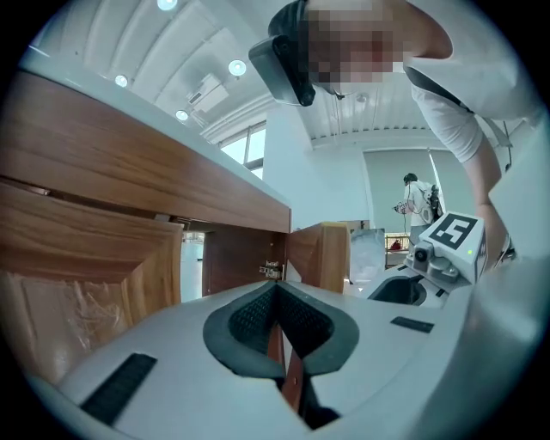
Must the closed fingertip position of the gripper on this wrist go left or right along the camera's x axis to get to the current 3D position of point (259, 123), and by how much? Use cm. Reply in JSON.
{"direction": "left", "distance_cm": 59.0}

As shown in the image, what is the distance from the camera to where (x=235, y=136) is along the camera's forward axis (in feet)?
16.417

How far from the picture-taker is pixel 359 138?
7.730 ft

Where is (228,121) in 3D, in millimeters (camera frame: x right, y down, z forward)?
(-1947, -4081, 4488)

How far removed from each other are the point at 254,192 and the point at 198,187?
11.2 centimetres

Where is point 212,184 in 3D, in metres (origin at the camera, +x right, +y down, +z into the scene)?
(-0.078, -0.044, 0.151)

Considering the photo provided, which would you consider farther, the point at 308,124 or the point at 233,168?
the point at 308,124

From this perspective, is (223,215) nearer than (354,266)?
Yes

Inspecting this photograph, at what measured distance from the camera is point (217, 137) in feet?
16.949

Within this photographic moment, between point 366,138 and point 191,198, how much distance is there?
3.550 metres

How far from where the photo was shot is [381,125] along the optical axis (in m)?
1.995

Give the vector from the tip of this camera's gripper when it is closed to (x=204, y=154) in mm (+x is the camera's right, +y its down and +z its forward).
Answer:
(-94, -133, 29)

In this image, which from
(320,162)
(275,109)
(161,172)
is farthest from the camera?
(275,109)

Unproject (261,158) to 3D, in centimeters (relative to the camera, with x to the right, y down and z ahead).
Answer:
(-42.9, -199.4, 402.4)

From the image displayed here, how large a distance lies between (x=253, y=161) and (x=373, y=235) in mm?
4024

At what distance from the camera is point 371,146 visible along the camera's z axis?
93.50 inches

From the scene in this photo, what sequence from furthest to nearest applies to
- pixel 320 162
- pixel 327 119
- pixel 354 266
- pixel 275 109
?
pixel 275 109, pixel 320 162, pixel 327 119, pixel 354 266

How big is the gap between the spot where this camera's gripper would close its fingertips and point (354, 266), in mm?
2207

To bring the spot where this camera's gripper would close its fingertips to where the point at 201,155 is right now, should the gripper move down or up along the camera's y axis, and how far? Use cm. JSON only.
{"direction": "up", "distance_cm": 12.9}

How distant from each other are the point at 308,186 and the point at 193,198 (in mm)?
3013

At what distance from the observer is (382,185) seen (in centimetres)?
229.0

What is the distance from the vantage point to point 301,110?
79.02 inches

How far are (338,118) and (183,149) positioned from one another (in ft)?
10.420

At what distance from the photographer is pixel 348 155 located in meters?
2.573

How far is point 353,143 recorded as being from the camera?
252.7 centimetres

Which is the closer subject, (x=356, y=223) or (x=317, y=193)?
(x=356, y=223)

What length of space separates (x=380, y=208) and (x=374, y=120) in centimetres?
191.3
